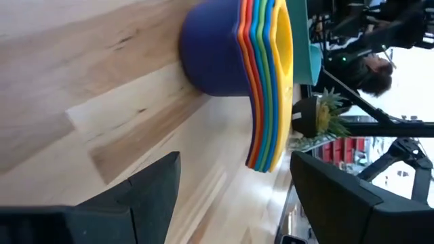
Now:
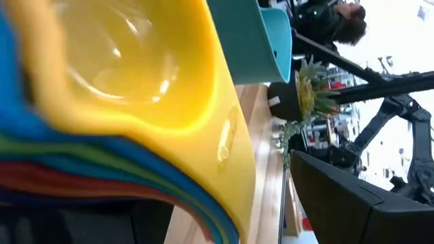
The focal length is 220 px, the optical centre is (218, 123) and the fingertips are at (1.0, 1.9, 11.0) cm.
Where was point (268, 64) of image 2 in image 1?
[305, 71]
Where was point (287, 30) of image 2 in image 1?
[317, 60]
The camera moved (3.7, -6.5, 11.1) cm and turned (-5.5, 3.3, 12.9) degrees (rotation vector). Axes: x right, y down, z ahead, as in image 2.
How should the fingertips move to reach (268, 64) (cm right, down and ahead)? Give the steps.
Match in image 1: (305, 71)
Lens distortion: small
Without the rotation = (305, 71) rotated by (5.5, -3.3, -12.9) degrees = (277, 32)
Disparity in y = 32 − 64 = -32 px
Pixels from centre = 32 − 123 = -91 px
Depth = (focal length × move down − pixels from centre × move ahead) ÷ disparity = (220 × (-6.5) − (-91) × 11.1) ÷ (-32) = (-1430 − (-1010.1)) ÷ (-32) = -419.9 ÷ (-32) = 13.1 cm
Right of the camera = (x − centre x) × depth ÷ focal length = (268 − 218) × 13.1 ÷ 220 = 3.0 cm
Down from the camera = (y − centre y) × depth ÷ focal length = (64 − 123) × 13.1 ÷ 220 = -3.5 cm
Offset = (right, down, depth) − fingertips = (3.0, -3.5, 13.1) − (1.0, 1.9, 11.0) = (2.0, -5.4, 2.1) cm
Is that point where the fingertips would close? no
